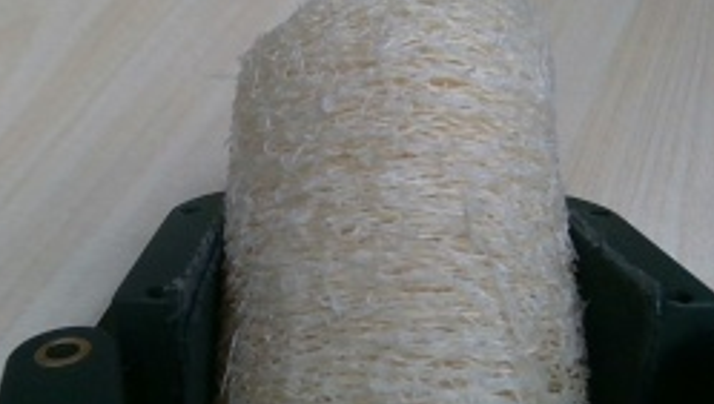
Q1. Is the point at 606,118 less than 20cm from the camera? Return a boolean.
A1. True

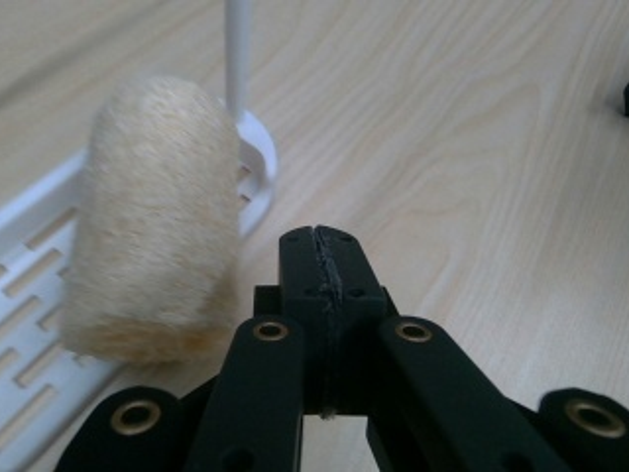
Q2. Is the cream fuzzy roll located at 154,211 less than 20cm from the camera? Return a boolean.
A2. True

